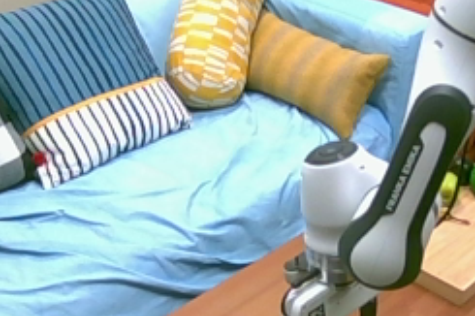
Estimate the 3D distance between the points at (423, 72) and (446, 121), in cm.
6.1
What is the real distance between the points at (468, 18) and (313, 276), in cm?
39.6
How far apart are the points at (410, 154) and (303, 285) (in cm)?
27.2
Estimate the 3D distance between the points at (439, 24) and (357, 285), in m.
0.404
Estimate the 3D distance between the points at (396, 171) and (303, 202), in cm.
18.4
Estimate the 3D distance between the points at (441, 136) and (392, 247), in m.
0.137
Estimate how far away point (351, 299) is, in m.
1.065
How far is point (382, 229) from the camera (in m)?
0.849
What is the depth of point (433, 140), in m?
0.796
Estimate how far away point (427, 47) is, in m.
0.805
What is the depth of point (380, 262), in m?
0.860
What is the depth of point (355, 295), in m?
1.069
